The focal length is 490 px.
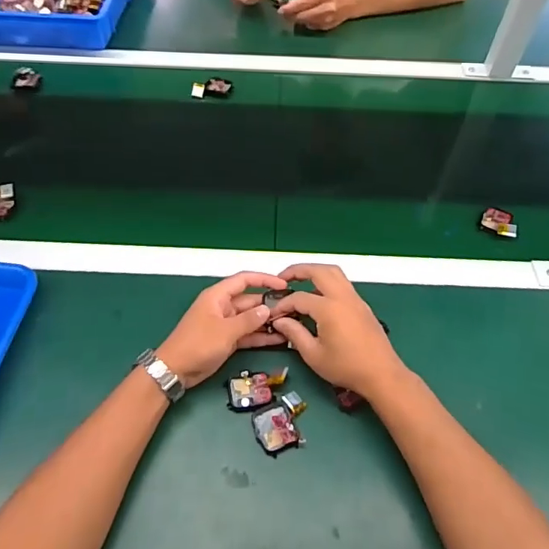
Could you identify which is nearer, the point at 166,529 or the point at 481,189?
the point at 166,529

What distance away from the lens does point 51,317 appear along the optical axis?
20.88 inches

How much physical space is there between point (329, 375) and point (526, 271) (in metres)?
0.307

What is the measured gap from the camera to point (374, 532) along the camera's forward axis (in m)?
0.422

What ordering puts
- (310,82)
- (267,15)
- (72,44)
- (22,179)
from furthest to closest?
(310,82) → (267,15) → (72,44) → (22,179)

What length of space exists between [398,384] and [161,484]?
22.9 cm

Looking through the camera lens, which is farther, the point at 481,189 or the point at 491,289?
the point at 481,189

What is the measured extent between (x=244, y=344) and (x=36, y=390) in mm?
218

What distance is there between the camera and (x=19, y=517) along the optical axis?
370 millimetres

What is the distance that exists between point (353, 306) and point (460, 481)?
0.165 m

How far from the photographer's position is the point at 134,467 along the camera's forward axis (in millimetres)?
432

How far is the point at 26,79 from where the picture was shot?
0.775 m

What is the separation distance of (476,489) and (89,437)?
313 millimetres

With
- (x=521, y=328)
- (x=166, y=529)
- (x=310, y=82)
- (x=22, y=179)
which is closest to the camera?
(x=166, y=529)

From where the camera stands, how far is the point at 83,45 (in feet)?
2.757

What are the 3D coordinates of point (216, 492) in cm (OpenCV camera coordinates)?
(-5.2, 19.6, 44.1)

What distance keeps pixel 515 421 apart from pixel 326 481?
0.217 m

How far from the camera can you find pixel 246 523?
1.411 feet

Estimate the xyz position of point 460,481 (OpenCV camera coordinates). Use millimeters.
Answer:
(145, 161, 381)

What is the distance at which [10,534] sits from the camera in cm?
36.4

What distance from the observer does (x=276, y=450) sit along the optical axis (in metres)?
0.461

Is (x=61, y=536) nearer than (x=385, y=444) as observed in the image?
Yes

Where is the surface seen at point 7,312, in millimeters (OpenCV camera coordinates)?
(-282, 40, 518)
